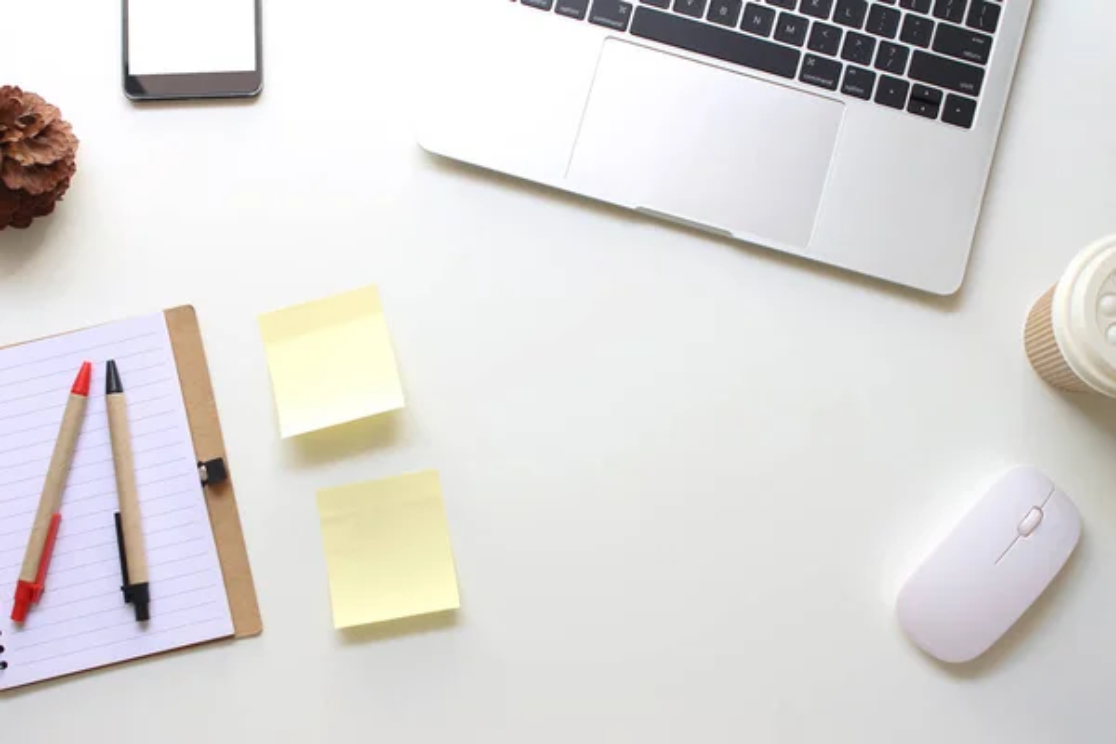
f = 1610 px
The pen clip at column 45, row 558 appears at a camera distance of 85.5 cm.
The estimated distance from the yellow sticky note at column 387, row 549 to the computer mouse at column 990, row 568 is 31.6 cm.
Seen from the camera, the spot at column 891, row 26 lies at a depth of 86.3 cm.
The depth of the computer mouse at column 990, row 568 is 84.0 cm.
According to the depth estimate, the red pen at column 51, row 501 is 85.5 cm from the camera.
